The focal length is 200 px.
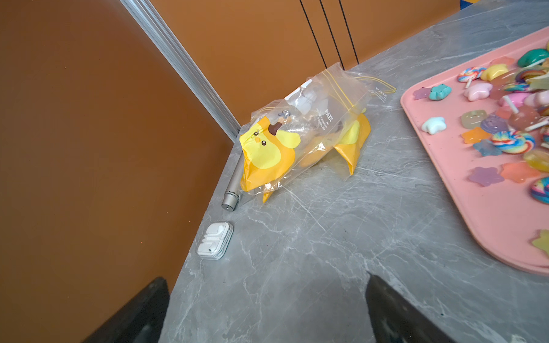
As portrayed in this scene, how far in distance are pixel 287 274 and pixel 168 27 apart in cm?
61.7

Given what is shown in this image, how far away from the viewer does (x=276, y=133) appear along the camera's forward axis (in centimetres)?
31.9

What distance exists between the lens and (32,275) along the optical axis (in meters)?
0.24

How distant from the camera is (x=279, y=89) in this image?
59.9 centimetres

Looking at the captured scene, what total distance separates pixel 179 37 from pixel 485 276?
694 millimetres

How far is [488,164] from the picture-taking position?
205 mm

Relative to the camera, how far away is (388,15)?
0.46 metres

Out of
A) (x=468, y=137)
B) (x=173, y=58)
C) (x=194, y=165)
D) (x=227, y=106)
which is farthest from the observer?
(x=227, y=106)

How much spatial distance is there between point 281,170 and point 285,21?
38.0 centimetres

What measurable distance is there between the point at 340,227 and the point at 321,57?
17.34 inches

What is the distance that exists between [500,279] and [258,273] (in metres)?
0.23

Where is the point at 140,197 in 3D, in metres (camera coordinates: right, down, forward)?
(-0.246, 0.045, 0.367)

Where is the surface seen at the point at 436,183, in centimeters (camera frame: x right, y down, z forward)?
(17.2, 1.2, 22.4)

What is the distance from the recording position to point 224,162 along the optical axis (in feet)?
2.02

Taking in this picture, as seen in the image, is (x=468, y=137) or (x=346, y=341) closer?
(x=346, y=341)

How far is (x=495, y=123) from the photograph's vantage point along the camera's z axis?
0.720 ft

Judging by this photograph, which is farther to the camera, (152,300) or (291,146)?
(291,146)

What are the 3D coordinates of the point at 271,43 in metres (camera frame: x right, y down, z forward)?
(-0.009, -0.306, 0.523)

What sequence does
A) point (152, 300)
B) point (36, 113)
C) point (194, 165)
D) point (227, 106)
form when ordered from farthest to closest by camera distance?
1. point (227, 106)
2. point (194, 165)
3. point (36, 113)
4. point (152, 300)

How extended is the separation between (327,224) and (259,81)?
1.525 feet

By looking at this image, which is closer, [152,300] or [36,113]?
[152,300]

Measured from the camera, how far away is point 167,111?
0.48m

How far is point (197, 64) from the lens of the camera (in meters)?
0.58
